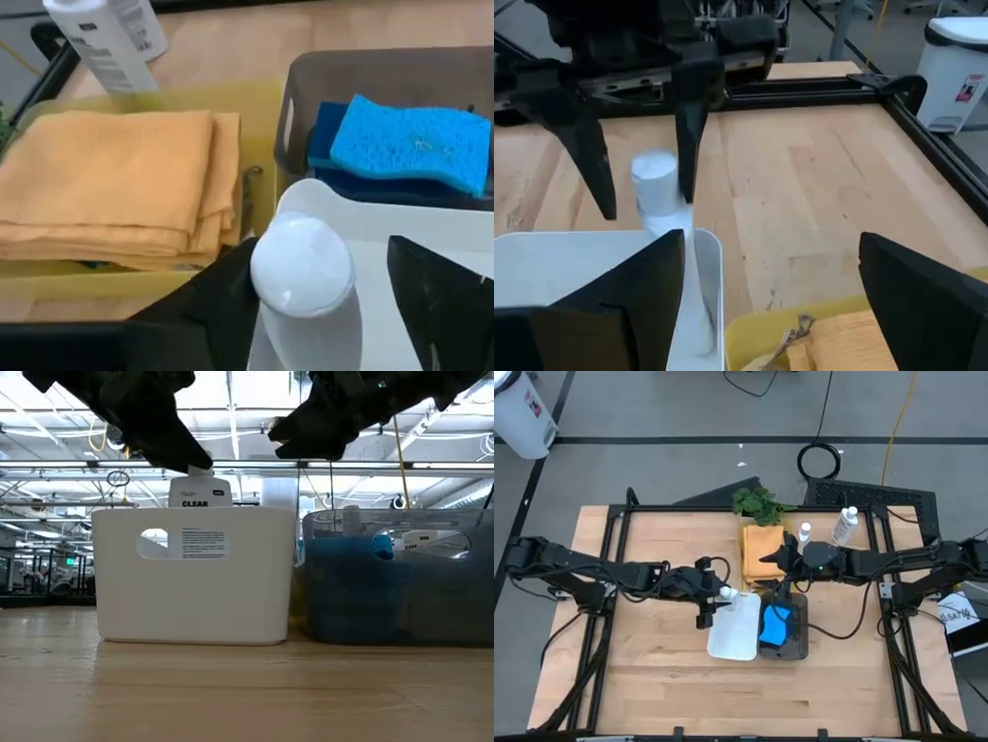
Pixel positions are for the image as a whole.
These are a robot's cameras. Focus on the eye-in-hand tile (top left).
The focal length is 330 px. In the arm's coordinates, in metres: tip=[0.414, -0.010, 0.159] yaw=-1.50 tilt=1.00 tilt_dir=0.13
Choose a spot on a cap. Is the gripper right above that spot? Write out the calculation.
Cap: at (302, 262)
Where the gripper would land: (322, 247)
Offset right in the image ≈ -0.006 m
Offset up in the image ≈ -0.014 m
Image right, in the arm's axes = (cos(yaw), sin(yaw)) = (cos(-1.50), sin(-1.50)) = (0.071, -0.997)
Image up, in the arm's axes = (-sin(yaw), cos(yaw)) = (0.997, 0.071)
Move = offset right × image right + offset up × image up = -0.006 × (0.071, -0.997) + (-0.014) × (0.997, 0.071) = (-0.014, 0.005) m
New position = tip + move = (0.414, -0.010) + (-0.014, 0.005) = (0.400, -0.005) m
Distance to move = √((-0.014)² + 0.005²) = 0.015 m
Lined up (within 0.02 m)? 0.015 < 0.02, so yes
